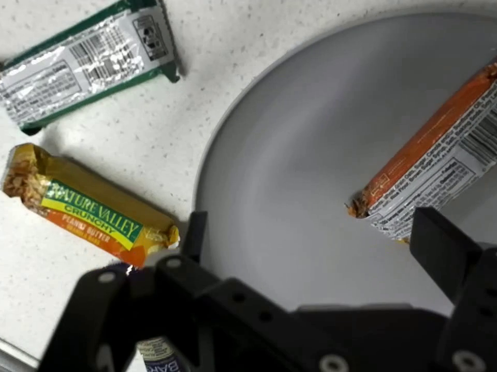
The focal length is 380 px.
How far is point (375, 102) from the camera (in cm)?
22.1
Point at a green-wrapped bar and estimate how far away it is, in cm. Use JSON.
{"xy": [81, 67], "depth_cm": 21.3}
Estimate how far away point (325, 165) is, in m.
0.242
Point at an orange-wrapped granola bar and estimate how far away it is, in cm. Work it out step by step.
Location: (453, 149)
Opposite edges: (430, 118), (484, 174)
Span in pixels = sqrt((484 - 430)**2 + (174 - 118)**2) = 78 px
Actual span ~ 4.1 cm
Distance = focal length * actual span / span in pixels = 380 * 4.1 / 78 = 20.0 cm
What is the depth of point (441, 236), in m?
0.133
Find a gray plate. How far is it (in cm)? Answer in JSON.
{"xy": [298, 155], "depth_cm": 24.1}
